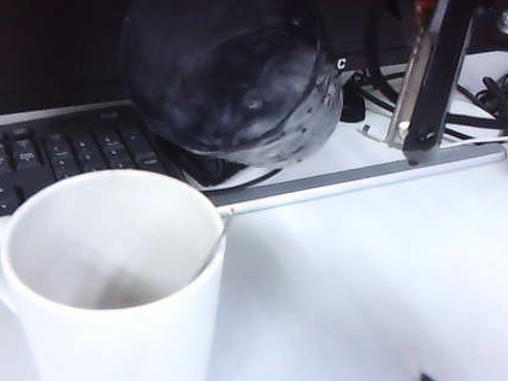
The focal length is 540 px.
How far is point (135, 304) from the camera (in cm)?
28.0
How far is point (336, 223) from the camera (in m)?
0.418
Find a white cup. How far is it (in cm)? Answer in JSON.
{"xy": [98, 261], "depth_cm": 26.1}
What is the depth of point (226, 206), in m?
0.413
